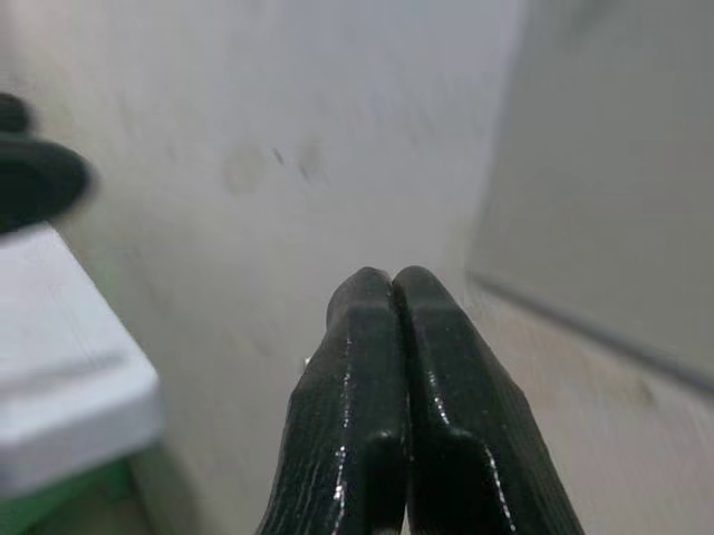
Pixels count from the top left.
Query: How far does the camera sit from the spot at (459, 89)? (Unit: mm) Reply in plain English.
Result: The spot at (459, 89) sits about 214 millimetres away.
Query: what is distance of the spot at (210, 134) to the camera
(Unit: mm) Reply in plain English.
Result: Around 452 millimetres.
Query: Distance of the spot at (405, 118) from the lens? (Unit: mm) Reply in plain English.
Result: Estimated at 245 millimetres.
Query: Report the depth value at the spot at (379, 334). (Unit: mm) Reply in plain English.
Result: Roughly 69 millimetres.
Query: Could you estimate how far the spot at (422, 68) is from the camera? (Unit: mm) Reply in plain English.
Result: The depth is 229 millimetres.
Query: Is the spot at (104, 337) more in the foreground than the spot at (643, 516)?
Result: No
